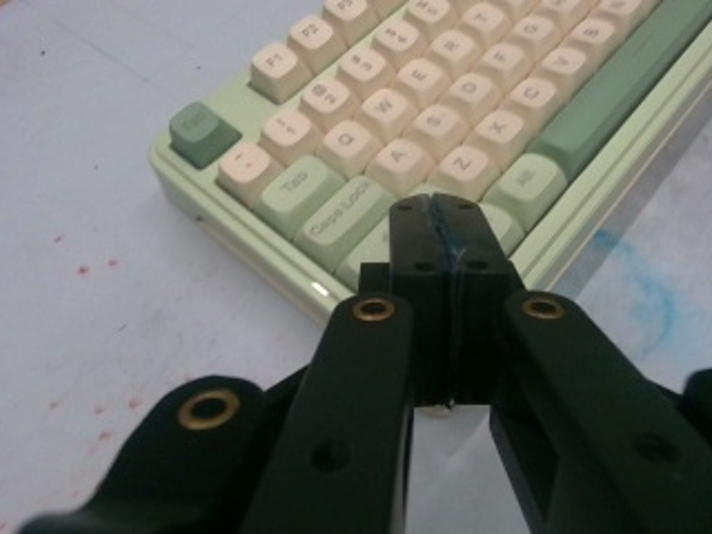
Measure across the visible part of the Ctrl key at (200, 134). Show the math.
Real size ≈ 1.8 cm
Opposite edges: (183, 155), (216, 115)
Size in the image = √((216 - 183)² + (155 - 115)²) = 52 px
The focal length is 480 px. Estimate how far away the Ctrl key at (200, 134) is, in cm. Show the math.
Depth = focal length × real size / size in the image = 480 × 1.8 / 52 = 16.6 cm
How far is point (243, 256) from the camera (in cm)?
17.5
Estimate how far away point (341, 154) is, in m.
0.158
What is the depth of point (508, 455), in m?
0.082
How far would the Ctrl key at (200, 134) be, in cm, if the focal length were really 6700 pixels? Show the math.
Depth = focal length × real size / size in the image = 6700 × 1.8 / 52 = 231.9 cm
